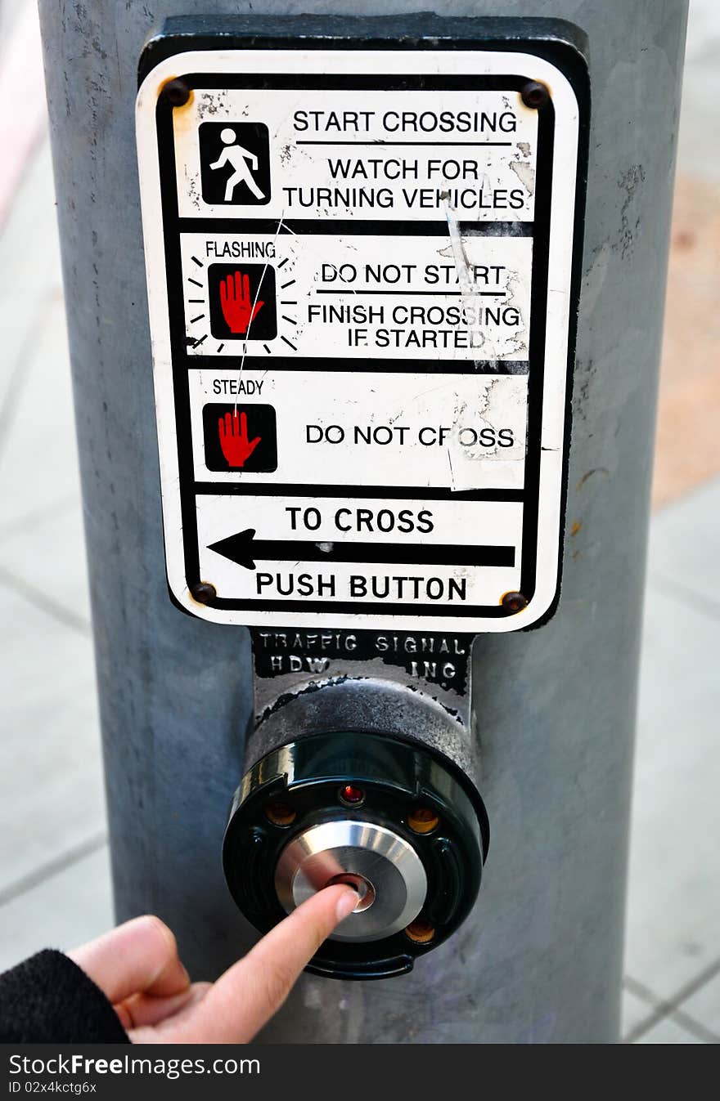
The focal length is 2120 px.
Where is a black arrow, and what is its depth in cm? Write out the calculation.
Location: (358, 552)
Edge pixels: (209, 548), (513, 556)
Apparent size = sqrt((513 - 209)^2 + (556 - 548)^2) = 304 px
Real size ≈ 13.5 cm
Distance from the camera = focal length * real size / apparent size = 2120 * 13.5 / 304 = 94.1 cm
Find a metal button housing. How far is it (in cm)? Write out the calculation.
Location: (362, 863)
Edge pixels: (282, 851), (425, 897)
Apparent size = sqrt((425 - 282)^2 + (897 - 851)^2) = 150 px
Real size ≈ 6.8 cm
Distance from the camera = focal length * real size / apparent size = 2120 * 6.8 / 150 = 96.1 cm
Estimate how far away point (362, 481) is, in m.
0.923
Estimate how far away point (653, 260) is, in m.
0.956
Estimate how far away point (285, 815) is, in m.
0.965
